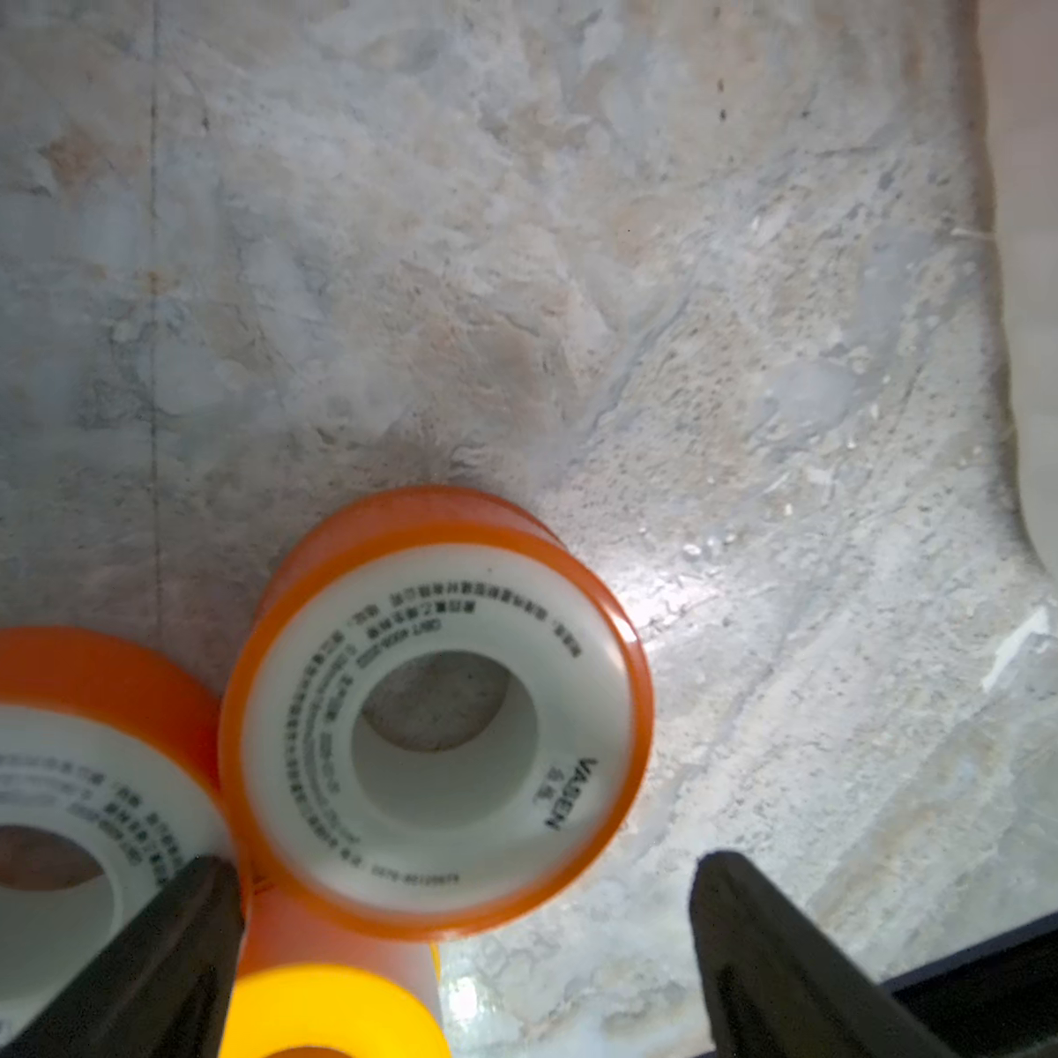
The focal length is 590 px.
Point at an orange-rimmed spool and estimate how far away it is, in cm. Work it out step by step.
Position in the image: (420, 846)
Opposite edges: (255, 628), (624, 813)
Size in the image = √((624 - 255)² + (813 - 628)²) = 413 px
Real size ≈ 6.7 cm
Depth = focal length · real size / size in the image = 590 · 6.7 / 413 = 9.6 cm
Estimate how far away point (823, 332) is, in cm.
11.8
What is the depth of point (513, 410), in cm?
11.4
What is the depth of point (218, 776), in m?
0.095
